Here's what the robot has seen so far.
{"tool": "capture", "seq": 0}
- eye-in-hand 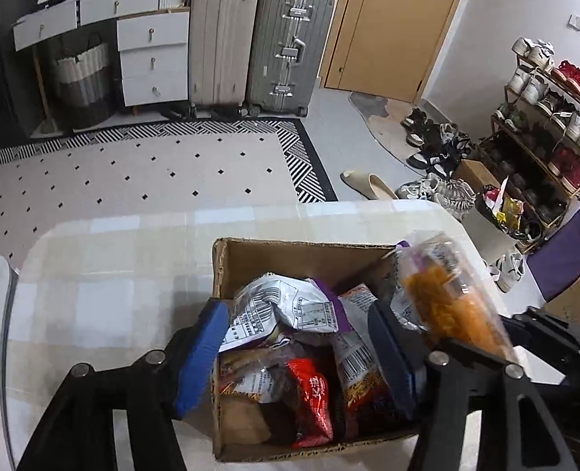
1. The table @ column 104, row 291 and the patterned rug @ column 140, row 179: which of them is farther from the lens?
The patterned rug sits farther back.
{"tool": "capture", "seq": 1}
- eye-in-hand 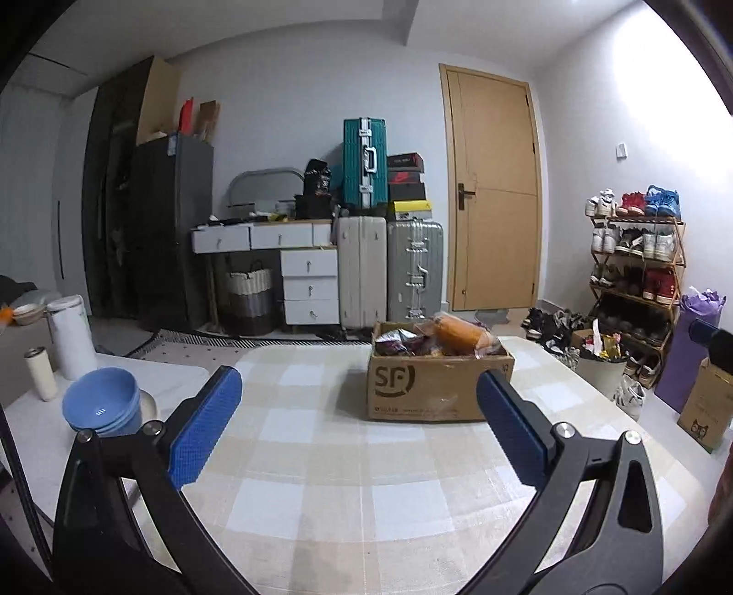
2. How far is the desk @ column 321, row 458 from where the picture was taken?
1.1ft, roughly.
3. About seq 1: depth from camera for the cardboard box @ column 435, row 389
The depth is 1.3ft.
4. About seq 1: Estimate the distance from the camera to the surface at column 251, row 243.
Roughly 6.0ft.
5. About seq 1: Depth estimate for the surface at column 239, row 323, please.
6.5ft from the camera.
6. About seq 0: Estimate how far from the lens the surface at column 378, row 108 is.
Around 6.7ft.
